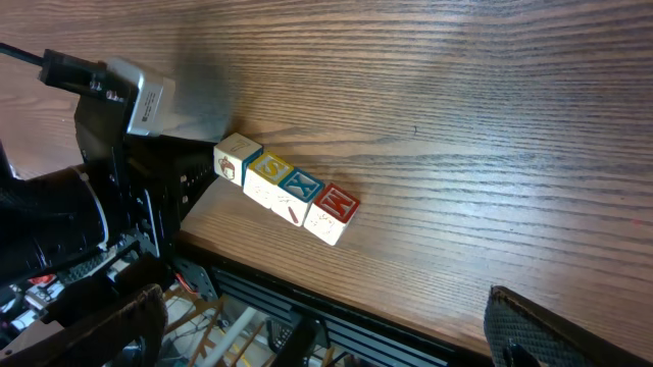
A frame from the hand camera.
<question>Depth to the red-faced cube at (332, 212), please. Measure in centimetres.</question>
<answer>25.1 cm.</answer>
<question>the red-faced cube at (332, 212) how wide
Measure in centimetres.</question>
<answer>3.1 cm.</answer>
